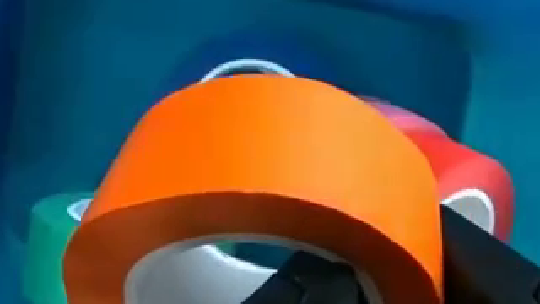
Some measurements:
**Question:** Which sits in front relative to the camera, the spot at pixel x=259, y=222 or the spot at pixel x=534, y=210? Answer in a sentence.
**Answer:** Between the spot at pixel x=259, y=222 and the spot at pixel x=534, y=210, the one closer to the camera is the spot at pixel x=259, y=222.

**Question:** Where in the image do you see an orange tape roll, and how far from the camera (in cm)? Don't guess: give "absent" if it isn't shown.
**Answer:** x=253, y=198, 7.1 centimeters

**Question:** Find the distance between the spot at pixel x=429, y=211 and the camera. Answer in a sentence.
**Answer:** The estimated depth of the spot at pixel x=429, y=211 from the camera is 8.2 centimeters.

